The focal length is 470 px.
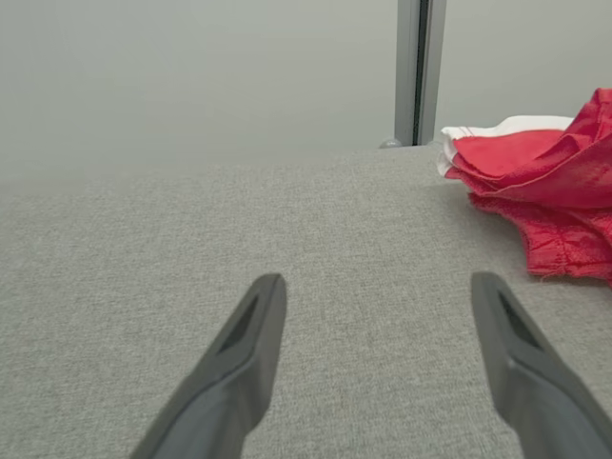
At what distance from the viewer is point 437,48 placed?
0.650 m

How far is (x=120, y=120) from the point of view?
28.07 inches

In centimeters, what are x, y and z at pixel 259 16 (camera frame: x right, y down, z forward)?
(-5.8, -27.6, 63.6)

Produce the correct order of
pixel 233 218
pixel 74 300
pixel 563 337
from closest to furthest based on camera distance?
pixel 563 337
pixel 74 300
pixel 233 218

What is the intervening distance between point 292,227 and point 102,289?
4.20 inches

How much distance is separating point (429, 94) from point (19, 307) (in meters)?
0.595

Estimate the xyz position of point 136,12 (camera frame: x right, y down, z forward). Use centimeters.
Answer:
(-20.8, -27.1, 63.6)

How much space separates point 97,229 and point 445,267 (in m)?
0.217

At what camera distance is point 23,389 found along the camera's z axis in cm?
20.9

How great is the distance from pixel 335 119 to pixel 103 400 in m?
0.577

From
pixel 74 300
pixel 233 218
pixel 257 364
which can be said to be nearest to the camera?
pixel 257 364

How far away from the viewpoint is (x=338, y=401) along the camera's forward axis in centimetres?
18.1

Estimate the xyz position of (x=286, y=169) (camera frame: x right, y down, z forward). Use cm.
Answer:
(-1.4, -4.9, 38.9)

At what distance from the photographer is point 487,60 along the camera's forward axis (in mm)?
654

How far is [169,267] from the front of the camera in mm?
270

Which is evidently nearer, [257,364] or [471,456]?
[257,364]

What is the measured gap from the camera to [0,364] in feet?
0.729

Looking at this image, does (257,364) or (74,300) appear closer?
(257,364)

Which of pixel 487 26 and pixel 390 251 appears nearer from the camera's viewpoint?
pixel 390 251

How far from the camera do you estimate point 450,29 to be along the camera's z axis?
634 millimetres

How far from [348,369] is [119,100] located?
24.32 inches

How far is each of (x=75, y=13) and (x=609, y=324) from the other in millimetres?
686

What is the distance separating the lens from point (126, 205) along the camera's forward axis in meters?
0.349
